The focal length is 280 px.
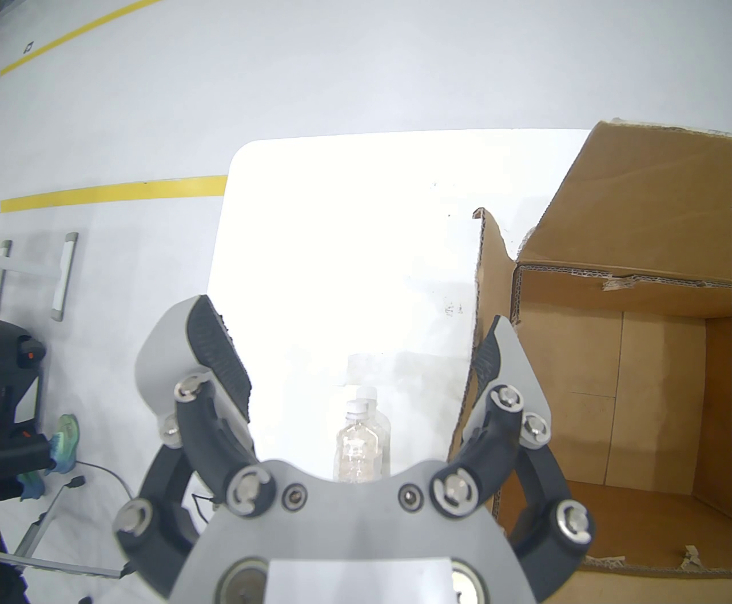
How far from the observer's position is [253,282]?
1.486 ft

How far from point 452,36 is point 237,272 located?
55.87 inches

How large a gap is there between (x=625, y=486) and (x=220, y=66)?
207.0 centimetres

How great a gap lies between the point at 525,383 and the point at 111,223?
1873mm

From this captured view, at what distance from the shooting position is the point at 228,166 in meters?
1.241

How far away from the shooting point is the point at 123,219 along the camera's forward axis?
132.8 cm

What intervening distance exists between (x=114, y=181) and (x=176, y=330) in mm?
1911

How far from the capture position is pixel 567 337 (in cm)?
34.4

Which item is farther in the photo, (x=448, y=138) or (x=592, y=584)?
(x=448, y=138)

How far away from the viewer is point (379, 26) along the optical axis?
1.179 m

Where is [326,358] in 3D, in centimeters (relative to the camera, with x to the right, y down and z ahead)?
(-4.5, 8.0, 41.2)

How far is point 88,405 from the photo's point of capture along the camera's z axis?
122.9cm

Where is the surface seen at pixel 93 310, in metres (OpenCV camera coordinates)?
(-1.313, 0.024, 1.293)

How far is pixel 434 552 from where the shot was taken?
0.160ft

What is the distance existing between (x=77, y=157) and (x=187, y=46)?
0.903 m

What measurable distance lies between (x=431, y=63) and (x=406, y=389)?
1.376 metres

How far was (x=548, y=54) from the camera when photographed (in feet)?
3.318

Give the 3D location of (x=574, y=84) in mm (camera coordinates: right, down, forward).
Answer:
(852, -867, 977)

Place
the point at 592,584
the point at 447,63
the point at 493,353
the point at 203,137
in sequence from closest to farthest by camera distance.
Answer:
the point at 493,353
the point at 592,584
the point at 447,63
the point at 203,137

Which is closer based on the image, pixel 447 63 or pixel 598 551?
pixel 598 551

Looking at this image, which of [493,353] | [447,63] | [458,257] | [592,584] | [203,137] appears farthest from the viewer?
[203,137]

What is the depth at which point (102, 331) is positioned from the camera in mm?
1267

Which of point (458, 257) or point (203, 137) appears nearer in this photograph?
point (458, 257)
